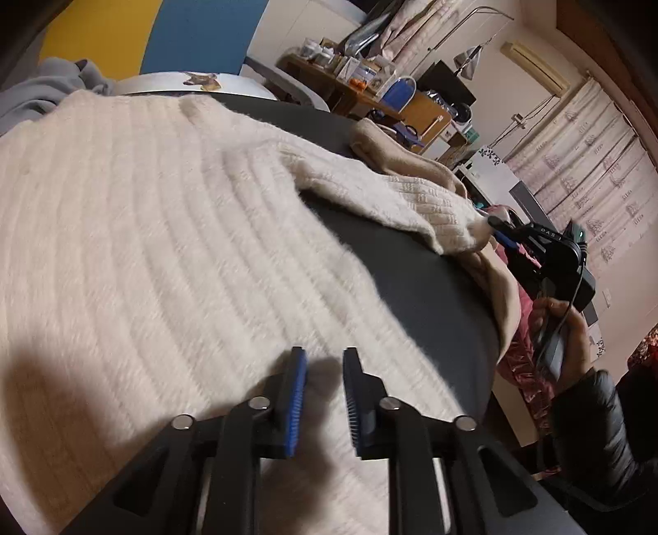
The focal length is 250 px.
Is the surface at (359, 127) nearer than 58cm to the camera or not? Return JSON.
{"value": true}
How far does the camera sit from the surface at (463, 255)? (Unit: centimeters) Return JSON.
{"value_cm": 31.3}
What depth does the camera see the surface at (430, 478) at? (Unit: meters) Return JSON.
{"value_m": 0.047}
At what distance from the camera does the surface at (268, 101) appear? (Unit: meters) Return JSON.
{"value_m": 0.348}
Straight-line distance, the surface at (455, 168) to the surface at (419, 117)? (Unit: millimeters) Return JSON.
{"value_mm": 850}
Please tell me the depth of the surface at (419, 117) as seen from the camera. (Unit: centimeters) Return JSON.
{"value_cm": 155.9}
